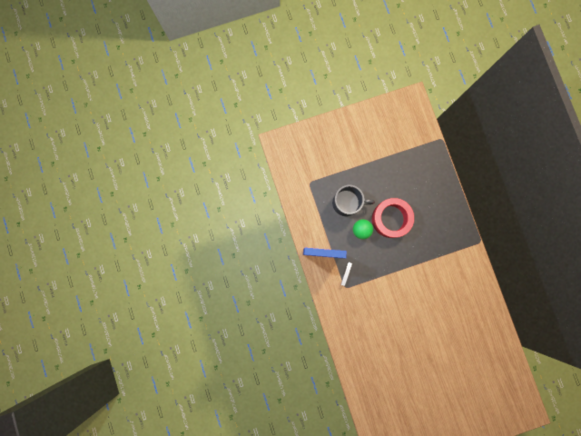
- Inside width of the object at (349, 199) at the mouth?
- ~0.07 m.
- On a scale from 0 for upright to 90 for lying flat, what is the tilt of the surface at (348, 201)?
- ~90°.
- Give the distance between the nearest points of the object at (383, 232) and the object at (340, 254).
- ~0.12 m.
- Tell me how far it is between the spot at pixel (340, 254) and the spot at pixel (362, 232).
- ~0.13 m.
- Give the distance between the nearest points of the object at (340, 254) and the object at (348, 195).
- ~0.10 m.
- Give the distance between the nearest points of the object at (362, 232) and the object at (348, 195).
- ~0.02 m.
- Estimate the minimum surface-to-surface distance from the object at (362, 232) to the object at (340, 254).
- ~0.06 m.
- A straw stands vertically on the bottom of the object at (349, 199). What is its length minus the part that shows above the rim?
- ~0.07 m.
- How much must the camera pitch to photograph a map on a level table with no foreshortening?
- ~5°.
